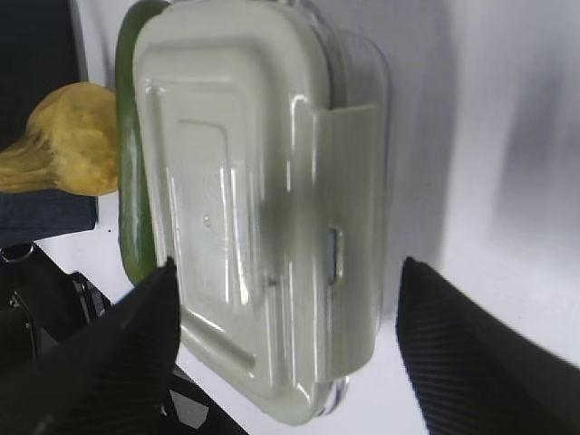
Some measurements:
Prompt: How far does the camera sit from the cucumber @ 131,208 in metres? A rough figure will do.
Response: That's 0.25 metres.

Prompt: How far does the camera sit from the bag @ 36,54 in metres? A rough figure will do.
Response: That's 0.33 metres.

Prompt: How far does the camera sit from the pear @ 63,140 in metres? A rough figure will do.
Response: That's 0.27 metres.

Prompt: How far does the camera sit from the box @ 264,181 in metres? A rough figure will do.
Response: That's 0.13 metres.

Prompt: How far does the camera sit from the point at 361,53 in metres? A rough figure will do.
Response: That's 0.13 metres.

